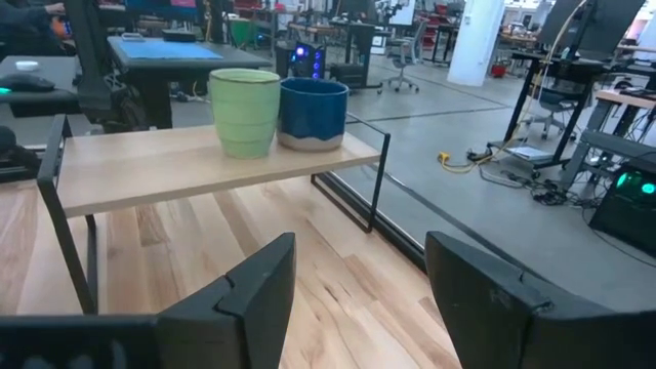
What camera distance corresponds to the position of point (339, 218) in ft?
1.989

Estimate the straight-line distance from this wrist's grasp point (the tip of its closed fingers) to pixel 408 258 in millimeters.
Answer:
443

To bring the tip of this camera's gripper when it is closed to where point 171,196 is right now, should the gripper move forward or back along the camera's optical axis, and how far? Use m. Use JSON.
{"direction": "forward", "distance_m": 0.253}

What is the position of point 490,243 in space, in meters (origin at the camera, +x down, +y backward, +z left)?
(0.352, -2.047, -0.995)

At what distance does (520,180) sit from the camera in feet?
9.361

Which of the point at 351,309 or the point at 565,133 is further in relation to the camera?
the point at 565,133

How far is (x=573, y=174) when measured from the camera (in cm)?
270.9

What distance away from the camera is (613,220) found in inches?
88.06

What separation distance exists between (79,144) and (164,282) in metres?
0.215

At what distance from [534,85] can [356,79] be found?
238.4 centimetres

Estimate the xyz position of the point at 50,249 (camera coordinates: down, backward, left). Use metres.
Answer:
(0.089, -0.465, 0.393)

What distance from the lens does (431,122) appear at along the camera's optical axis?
401.4 cm

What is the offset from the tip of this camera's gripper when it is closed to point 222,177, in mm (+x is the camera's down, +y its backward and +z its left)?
(-29, -288, 137)

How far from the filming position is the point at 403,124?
3898 mm

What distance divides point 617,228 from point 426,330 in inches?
101.24

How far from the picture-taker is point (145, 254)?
1.567 ft

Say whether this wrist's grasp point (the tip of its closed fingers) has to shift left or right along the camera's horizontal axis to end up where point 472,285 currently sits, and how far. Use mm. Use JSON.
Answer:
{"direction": "right", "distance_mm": 23}

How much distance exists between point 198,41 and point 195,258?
1.213m

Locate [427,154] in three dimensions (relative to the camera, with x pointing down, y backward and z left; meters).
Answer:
(-0.310, -3.212, -0.952)

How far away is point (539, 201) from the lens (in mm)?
2589

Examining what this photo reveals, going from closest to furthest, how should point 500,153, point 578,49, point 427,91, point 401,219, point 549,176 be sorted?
point 401,219 < point 578,49 < point 549,176 < point 500,153 < point 427,91

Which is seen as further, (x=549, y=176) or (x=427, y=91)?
(x=427, y=91)

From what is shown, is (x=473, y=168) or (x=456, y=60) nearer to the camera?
(x=473, y=168)

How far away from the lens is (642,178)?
6.860 feet

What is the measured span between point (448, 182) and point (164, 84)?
2280mm

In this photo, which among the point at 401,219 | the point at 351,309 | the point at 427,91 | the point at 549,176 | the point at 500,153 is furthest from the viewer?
the point at 427,91

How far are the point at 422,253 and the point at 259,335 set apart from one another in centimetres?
47.7
